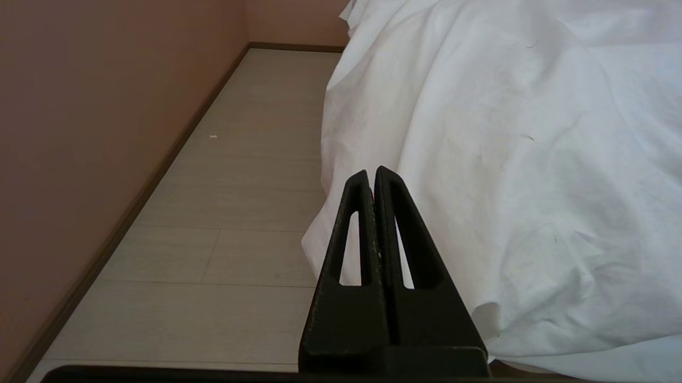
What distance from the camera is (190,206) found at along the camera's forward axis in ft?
3.847

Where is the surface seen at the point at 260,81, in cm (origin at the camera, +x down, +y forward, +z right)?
(-68.2, 204.8, -48.4)

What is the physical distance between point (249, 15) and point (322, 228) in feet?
8.209

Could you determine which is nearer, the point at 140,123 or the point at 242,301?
the point at 242,301

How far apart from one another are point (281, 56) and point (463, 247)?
247.9cm

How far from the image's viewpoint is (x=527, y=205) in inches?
9.14

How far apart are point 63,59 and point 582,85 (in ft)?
3.271

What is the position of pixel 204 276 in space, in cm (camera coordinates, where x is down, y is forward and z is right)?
(22.3, 95.4, -38.0)

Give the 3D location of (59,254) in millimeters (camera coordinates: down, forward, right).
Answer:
(136, 808, -666)

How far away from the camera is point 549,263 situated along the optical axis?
0.234m

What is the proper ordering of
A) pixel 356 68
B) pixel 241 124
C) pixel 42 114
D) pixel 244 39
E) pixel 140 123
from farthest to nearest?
pixel 244 39
pixel 241 124
pixel 140 123
pixel 42 114
pixel 356 68

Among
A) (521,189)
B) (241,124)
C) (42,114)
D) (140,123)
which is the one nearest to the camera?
(521,189)

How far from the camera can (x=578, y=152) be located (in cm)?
24.5

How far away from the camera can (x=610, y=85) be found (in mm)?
282

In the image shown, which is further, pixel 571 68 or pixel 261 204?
pixel 261 204

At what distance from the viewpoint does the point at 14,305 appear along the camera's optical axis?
2.296 feet

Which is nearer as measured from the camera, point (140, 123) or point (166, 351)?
point (166, 351)

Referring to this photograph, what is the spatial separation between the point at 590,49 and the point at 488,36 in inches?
3.65

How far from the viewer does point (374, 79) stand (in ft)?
1.248

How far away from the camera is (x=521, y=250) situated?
0.228 meters

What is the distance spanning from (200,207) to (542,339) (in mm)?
1116

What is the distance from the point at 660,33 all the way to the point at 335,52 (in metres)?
2.425

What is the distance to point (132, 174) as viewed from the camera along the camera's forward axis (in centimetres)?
109.6
